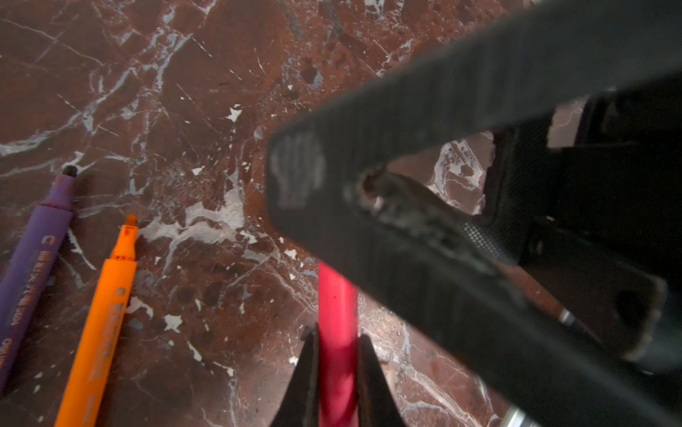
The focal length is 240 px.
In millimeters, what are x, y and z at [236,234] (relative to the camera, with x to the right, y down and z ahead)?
(-73, 15, 170)

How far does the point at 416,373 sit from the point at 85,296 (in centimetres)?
22.3

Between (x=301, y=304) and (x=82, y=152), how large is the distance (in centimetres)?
17.3

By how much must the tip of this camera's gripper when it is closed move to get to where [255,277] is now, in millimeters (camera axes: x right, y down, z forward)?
(-58, -9, 73)

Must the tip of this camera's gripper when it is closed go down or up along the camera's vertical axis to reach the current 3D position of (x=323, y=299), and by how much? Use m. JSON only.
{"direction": "up", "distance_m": 0.022}

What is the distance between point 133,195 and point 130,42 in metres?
0.111

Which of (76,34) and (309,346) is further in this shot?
(76,34)

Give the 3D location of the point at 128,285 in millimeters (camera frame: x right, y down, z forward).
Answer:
(-127, 41, 143)

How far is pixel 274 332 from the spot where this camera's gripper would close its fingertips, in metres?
0.086

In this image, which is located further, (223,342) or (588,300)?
(223,342)

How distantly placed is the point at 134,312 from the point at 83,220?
6.3cm

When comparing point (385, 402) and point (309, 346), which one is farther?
point (309, 346)

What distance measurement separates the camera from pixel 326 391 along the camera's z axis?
0.261ft

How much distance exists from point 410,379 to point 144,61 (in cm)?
29.7

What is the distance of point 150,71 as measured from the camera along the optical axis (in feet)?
0.585

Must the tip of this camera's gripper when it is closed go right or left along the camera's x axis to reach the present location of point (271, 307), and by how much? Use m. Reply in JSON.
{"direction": "left", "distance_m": 0.046}

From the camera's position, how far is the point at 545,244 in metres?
0.086

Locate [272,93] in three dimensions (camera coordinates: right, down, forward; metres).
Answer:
(-0.056, -0.092, 0.199)

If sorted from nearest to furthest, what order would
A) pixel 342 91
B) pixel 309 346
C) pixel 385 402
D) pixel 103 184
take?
pixel 385 402, pixel 309 346, pixel 103 184, pixel 342 91

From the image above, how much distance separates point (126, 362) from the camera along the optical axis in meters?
0.142

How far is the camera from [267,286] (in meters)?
0.168

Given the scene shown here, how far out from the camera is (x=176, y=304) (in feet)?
0.502

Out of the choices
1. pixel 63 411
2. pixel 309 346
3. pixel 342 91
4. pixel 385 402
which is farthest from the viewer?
pixel 342 91

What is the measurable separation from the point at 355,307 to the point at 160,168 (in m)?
0.165

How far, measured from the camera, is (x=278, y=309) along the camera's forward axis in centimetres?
16.7

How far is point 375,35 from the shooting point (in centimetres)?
23.8

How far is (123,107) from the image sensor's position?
16.9 cm
